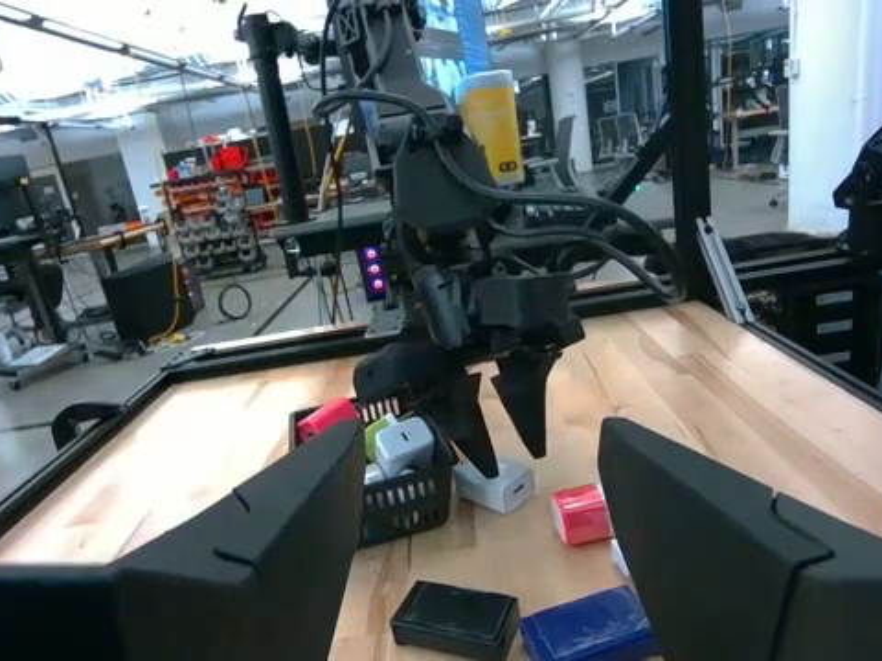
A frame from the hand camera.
If the red charger block at (583, 526) were slid right in the camera's view with the gripper held still, would the two get closer?

No.

Is the red charger block at (583, 526) most distant from the left or right edge of the photo?

Left.

